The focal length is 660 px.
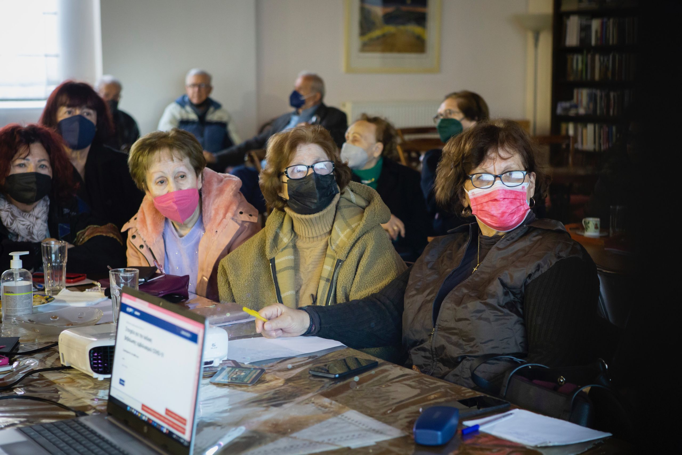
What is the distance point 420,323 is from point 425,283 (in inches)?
4.5

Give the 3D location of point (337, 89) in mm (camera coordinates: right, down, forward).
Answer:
(-32, -1443, 6902)

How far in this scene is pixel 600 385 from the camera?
4.01 feet

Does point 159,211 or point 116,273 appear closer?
point 116,273

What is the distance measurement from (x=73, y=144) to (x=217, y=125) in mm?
2733

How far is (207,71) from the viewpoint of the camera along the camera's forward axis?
5.96 meters

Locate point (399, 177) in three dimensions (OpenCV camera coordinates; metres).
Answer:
(0.33, -0.28, 3.68)

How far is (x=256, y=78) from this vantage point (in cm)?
634

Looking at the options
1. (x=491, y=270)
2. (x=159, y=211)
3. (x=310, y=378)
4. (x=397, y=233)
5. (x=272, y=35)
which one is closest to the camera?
(x=310, y=378)

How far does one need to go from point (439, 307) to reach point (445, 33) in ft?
20.5

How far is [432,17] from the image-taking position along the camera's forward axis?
7.24 m

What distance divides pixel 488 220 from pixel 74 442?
1109 mm

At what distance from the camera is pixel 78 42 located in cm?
559

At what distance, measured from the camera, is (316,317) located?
1.71 meters

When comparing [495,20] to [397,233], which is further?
[495,20]

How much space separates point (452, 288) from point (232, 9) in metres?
4.95

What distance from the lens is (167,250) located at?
95.1 inches

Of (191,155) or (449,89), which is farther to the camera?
(449,89)

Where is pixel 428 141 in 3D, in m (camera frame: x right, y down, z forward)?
(0.79, -0.77, 5.96)

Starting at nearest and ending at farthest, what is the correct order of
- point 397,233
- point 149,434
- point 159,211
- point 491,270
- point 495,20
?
point 149,434, point 491,270, point 159,211, point 397,233, point 495,20

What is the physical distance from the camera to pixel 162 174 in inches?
93.0

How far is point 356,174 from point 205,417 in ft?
8.93

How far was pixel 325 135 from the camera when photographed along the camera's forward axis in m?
2.14
